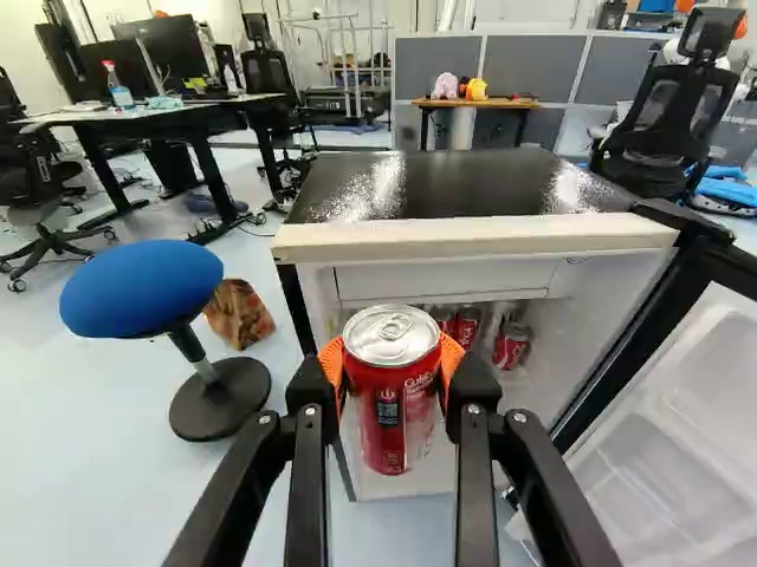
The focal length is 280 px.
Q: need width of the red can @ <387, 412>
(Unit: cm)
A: 4.7
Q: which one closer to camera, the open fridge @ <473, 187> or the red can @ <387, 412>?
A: red can
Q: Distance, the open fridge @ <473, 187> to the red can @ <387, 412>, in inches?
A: 13.5
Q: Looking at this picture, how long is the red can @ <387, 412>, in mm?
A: 115
